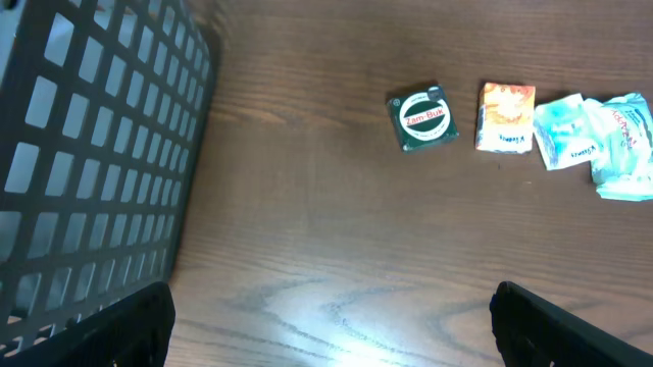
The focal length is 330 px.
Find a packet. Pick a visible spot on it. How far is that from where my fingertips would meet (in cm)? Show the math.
Where the fingertips would meet: pixel (325, 301), depth ≈ 9.5 cm
Packet: pixel (567, 141), depth ≈ 35.0 cm
Ahead = object depth − fingertip depth = 35.0 − 9.5 = 25.5 cm
Right of the fingertips ≈ 25.6 cm
Down from the fingertips ≈ -8.0 cm
Straight-line distance = √(ahead² + right² + down²) = √(25.5² + 25.6² + (-8.0)²) = 37.0 cm
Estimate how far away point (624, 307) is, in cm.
35.7
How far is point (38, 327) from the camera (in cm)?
19.2
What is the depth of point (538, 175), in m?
0.38
